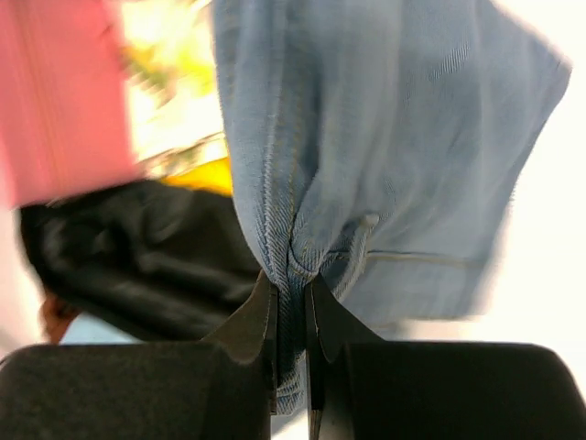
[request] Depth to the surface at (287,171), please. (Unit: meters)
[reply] 0.122 meters, roughly.
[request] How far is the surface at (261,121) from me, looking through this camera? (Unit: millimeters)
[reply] About 122 millimeters.
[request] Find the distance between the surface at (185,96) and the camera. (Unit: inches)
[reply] Somewhere near 12.2 inches.
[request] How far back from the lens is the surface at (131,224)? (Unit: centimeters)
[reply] The depth is 44.3 centimeters.
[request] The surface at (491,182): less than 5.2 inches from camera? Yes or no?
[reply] no
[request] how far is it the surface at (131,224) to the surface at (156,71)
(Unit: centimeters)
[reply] Around 20.0 centimeters.
